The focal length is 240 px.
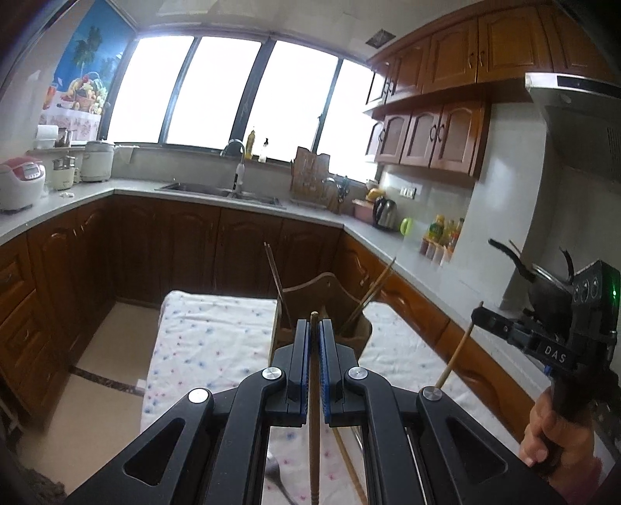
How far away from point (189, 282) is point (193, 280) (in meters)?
0.033

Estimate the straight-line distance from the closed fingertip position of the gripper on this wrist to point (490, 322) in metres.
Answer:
0.167

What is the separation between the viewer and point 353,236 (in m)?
1.254

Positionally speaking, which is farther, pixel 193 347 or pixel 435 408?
pixel 193 347

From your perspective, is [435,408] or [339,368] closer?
[435,408]

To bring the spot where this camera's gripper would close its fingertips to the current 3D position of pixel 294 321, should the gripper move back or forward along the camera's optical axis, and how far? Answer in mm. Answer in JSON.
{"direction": "forward", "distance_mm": 254}

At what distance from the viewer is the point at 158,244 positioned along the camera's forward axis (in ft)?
3.854

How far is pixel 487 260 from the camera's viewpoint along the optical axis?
2.573ft

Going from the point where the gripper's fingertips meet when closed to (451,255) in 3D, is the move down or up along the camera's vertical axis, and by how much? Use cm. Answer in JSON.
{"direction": "up", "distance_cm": 8.4}

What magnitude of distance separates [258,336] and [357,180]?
186.0cm

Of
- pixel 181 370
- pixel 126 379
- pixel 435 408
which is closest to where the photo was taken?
pixel 435 408

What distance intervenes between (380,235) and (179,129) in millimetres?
1785

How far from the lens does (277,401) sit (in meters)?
0.072

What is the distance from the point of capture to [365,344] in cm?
35.8

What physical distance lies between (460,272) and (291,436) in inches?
37.83

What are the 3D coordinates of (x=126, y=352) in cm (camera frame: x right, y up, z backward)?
(-100.9, -46.5, -92.6)

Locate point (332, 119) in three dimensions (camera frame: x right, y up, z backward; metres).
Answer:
(0.163, 1.267, -1.797)

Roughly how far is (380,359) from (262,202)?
1.262 metres

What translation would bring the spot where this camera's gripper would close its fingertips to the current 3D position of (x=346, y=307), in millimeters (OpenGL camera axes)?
(54, -35, -265)

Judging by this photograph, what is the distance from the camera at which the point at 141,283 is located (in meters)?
1.239

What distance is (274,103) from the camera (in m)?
1.628

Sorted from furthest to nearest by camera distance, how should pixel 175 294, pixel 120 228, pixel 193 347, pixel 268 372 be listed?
pixel 120 228, pixel 175 294, pixel 193 347, pixel 268 372

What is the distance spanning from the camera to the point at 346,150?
1927 mm

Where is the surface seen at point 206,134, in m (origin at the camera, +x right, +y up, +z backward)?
(-0.876, 1.070, -1.595)

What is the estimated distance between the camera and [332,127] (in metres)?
1.827

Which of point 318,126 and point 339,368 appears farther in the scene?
point 318,126

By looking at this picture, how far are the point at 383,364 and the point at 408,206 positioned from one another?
149.0 centimetres
